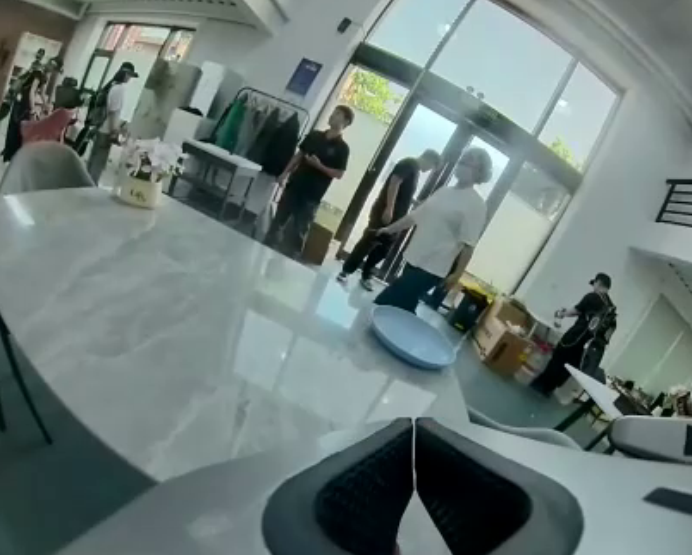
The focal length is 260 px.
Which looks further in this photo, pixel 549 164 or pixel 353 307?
pixel 549 164

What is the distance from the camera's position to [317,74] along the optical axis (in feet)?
8.956

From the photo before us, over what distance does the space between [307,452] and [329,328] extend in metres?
0.298

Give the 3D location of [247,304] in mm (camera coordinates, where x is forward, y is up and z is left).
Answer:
(509, -50, 193)

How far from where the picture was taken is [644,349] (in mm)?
2630

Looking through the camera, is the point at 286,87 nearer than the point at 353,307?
No

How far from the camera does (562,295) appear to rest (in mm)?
2726

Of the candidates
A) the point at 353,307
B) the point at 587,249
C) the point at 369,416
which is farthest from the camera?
the point at 587,249

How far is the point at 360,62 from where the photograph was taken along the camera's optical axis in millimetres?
2831

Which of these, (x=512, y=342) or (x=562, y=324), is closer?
(x=512, y=342)

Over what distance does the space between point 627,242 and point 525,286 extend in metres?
1.766

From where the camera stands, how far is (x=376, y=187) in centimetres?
322.1

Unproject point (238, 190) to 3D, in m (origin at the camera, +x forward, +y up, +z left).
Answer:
(2.519, 0.845, 1.068)

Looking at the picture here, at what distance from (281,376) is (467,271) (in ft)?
11.032

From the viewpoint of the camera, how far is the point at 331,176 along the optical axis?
2163mm

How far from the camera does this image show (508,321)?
2.634 meters

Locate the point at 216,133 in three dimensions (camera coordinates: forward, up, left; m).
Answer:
(2.812, 1.645, 1.553)

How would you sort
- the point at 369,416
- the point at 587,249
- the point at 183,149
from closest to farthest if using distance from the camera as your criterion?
the point at 369,416 < the point at 183,149 < the point at 587,249

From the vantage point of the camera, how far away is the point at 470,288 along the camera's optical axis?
300.7 centimetres

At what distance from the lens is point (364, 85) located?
116.36 inches

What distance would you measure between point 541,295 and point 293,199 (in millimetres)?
3187

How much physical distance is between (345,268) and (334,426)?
2.676 m

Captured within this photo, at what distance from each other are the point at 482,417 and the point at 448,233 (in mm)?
1124
